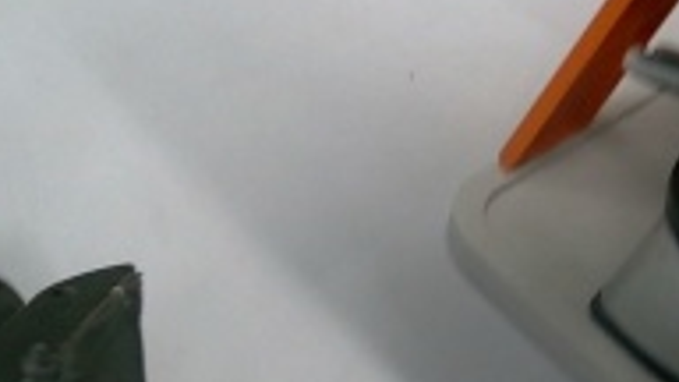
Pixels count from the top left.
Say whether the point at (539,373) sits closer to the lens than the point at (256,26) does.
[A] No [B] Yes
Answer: [B]
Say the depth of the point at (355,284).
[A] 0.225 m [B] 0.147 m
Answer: [A]
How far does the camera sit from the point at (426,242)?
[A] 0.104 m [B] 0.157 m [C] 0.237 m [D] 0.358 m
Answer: [C]
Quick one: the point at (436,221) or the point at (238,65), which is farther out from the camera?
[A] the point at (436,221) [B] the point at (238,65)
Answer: [B]
